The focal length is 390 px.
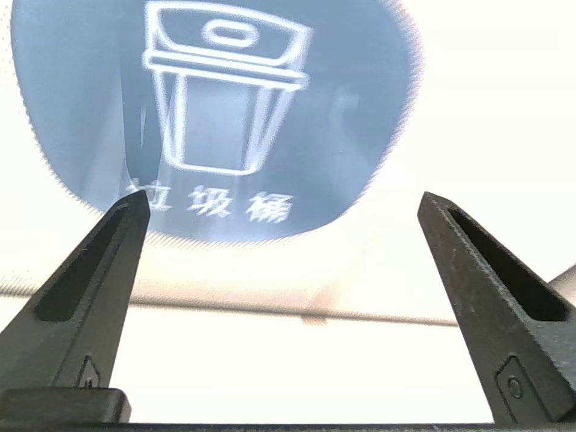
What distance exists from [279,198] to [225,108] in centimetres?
4.2

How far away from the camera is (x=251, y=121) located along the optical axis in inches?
4.47

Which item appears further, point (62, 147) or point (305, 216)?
point (305, 216)

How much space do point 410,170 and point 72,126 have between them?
0.108m

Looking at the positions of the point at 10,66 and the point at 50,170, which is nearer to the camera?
the point at 10,66

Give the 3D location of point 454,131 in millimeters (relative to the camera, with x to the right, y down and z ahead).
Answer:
(51, -26, 129)

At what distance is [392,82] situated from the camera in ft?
0.363

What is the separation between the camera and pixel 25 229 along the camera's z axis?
131mm

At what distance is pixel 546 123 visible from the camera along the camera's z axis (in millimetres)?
130

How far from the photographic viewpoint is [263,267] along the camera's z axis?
0.571ft

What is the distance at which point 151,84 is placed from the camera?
0.325 feet

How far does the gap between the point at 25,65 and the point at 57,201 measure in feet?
0.162

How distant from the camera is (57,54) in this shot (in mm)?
88

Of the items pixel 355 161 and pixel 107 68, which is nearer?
pixel 107 68

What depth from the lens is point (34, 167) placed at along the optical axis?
112 mm

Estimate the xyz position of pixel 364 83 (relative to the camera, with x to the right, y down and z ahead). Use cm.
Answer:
(2.0, -3.6, 11.0)

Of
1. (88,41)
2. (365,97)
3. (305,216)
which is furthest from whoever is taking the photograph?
(305,216)

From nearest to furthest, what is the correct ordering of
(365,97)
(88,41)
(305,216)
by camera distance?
1. (88,41)
2. (365,97)
3. (305,216)

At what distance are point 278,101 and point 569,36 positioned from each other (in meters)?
0.076

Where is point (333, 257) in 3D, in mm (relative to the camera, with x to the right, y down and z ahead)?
(19, 18, 175)

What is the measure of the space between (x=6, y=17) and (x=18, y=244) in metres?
0.087

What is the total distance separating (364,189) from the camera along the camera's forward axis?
144 mm

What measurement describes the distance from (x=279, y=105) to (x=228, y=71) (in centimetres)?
1.8
